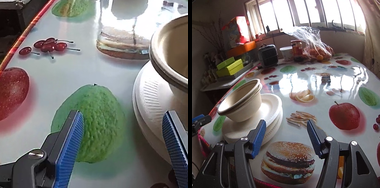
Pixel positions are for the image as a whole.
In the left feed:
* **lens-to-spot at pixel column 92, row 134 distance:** 193 millimetres.
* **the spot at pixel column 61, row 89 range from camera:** 228 millimetres.
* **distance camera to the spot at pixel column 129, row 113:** 205 millimetres.
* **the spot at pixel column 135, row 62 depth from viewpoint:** 251 millimetres.
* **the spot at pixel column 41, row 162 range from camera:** 80 millimetres.
